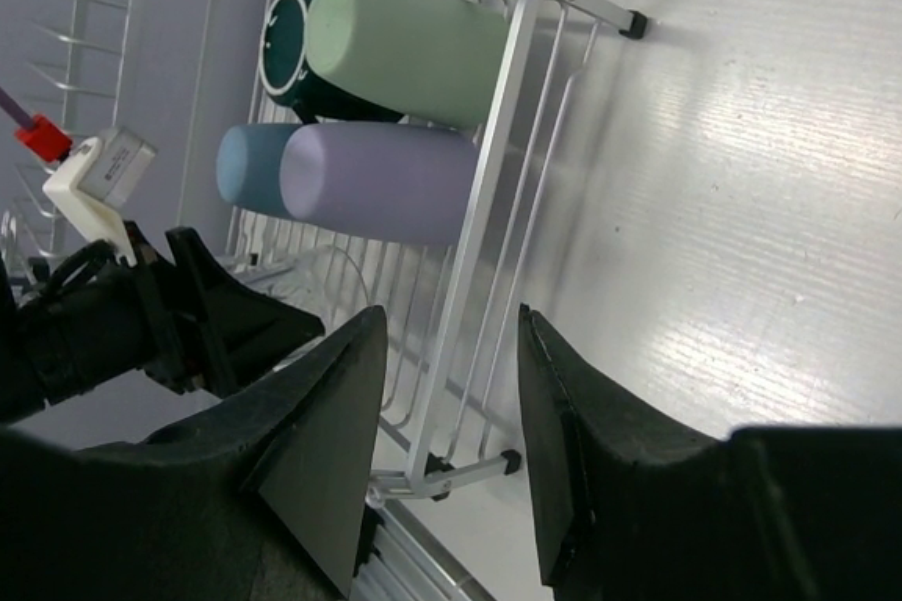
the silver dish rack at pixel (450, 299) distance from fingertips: 0.194 metres.
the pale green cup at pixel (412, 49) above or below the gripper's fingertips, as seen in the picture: Above.
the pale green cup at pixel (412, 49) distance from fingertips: 0.220 metres.
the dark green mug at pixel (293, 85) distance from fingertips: 0.287 metres.
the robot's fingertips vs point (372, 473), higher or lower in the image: Higher.
